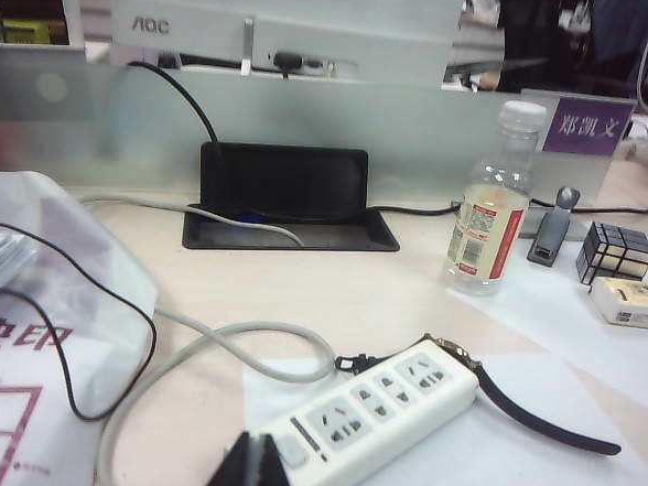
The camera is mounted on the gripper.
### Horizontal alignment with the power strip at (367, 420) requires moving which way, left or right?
right

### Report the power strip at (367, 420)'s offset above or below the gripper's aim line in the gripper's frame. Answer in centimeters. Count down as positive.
19.5

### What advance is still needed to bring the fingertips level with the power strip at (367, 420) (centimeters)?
17.8

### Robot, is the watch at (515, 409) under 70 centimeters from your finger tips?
Yep

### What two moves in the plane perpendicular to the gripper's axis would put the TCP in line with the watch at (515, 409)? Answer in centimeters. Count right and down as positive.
(17.2, 22.6)

